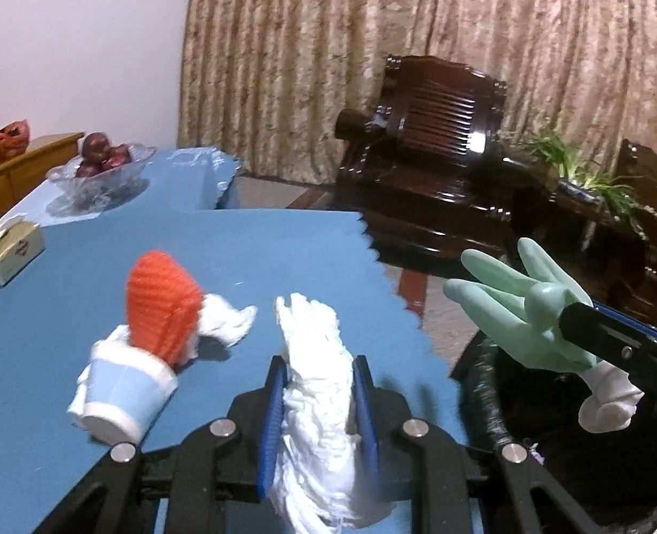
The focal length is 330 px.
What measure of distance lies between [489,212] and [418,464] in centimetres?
136.0

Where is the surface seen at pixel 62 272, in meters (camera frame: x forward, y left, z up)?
(0.378, 0.398, 0.000)

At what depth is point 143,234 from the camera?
1.572 feet

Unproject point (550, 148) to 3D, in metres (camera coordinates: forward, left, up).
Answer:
(1.393, -1.181, 0.649)

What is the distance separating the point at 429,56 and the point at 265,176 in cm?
142.0

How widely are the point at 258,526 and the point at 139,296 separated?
8.03 inches

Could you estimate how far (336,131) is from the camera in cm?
128.8

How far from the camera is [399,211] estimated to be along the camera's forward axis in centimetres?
135.2

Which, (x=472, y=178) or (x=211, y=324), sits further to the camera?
(x=472, y=178)

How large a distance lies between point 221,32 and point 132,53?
0.665 metres

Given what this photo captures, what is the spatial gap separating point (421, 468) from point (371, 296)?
0.354m

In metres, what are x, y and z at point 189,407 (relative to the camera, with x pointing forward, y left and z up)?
(0.247, 0.119, -0.120)

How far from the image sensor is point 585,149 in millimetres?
1512

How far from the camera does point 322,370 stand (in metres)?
0.105

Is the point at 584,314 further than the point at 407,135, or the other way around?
the point at 407,135

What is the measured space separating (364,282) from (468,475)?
1.245ft

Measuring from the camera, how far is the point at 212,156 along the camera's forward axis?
0.985m

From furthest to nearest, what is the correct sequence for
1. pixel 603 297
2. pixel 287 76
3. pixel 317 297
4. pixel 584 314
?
pixel 287 76
pixel 603 297
pixel 317 297
pixel 584 314

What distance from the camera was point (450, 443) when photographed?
69mm

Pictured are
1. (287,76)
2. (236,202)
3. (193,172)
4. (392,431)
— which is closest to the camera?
(392,431)

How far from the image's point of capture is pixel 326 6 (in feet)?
5.457

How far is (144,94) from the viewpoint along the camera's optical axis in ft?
5.905

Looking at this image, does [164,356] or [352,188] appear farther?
[352,188]
